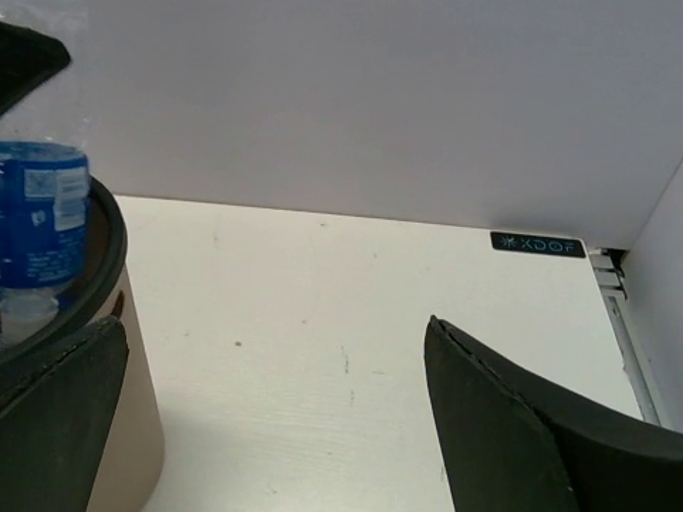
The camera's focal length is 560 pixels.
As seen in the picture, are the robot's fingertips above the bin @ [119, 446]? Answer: yes
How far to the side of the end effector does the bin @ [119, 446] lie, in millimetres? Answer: left: 122
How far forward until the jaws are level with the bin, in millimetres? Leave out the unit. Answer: 71
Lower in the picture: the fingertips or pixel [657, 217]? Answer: the fingertips
